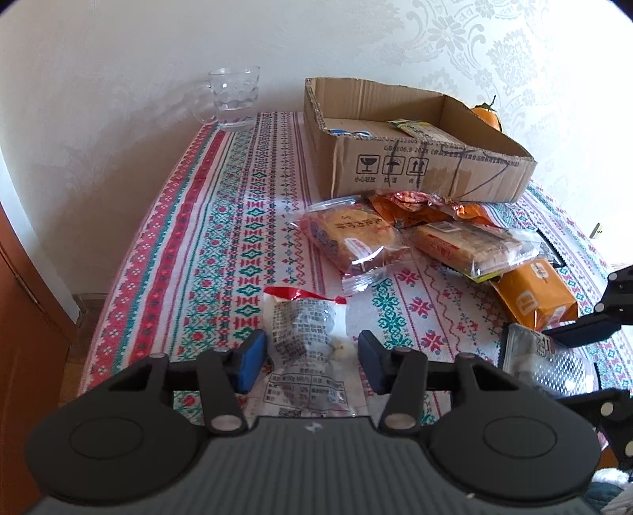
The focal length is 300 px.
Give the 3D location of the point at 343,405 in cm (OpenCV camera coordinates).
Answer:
(1.3, 6.3, 12.4)

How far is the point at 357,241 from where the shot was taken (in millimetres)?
200

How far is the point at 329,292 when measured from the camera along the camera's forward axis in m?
0.202

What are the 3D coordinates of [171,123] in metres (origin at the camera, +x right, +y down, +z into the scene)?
(-0.261, -0.260, 0.449)

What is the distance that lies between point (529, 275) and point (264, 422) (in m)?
0.214

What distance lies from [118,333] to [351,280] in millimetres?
166

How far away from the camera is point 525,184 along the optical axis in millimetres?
274

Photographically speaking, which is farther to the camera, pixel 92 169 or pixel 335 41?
pixel 92 169

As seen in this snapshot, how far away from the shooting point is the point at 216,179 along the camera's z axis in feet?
1.000

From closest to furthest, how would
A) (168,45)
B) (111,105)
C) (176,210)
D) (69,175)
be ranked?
1. (176,210)
2. (168,45)
3. (111,105)
4. (69,175)

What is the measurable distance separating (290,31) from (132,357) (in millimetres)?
494

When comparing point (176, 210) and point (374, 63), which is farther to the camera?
point (374, 63)

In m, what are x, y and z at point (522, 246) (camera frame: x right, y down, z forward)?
(0.151, -0.014, 0.174)

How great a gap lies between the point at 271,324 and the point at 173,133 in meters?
0.477

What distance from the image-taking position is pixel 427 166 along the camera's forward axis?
25.1 cm

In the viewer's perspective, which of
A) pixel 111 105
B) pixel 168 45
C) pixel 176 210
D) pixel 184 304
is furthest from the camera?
pixel 111 105

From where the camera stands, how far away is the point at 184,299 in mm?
191

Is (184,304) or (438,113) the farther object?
(438,113)

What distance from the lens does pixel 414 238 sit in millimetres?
241

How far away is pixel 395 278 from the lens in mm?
214

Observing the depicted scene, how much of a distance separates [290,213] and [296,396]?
175mm

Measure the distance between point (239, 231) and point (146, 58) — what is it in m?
0.410

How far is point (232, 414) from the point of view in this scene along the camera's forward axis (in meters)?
0.061
